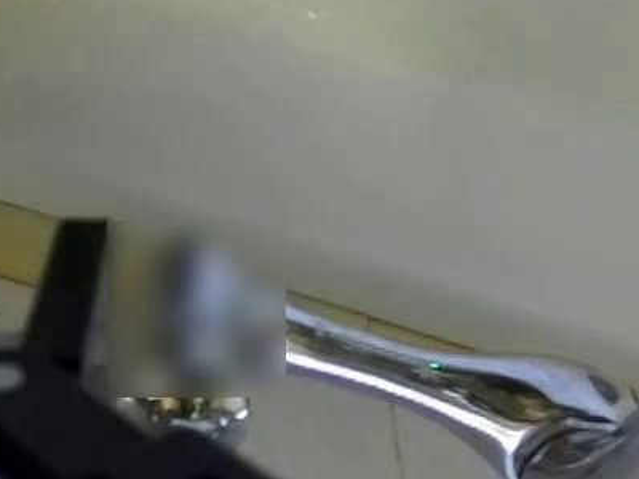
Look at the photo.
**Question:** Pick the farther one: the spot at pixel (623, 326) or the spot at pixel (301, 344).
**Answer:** The spot at pixel (623, 326)

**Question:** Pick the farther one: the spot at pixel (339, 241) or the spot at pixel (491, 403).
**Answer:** The spot at pixel (339, 241)

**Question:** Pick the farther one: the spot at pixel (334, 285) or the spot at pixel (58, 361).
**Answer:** The spot at pixel (334, 285)

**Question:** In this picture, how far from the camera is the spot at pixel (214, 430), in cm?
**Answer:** 24.5 centimetres

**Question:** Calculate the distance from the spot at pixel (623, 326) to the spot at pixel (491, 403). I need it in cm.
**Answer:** 23.3 centimetres

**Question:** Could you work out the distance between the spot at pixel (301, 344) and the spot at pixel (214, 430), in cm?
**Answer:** 5.1 centimetres

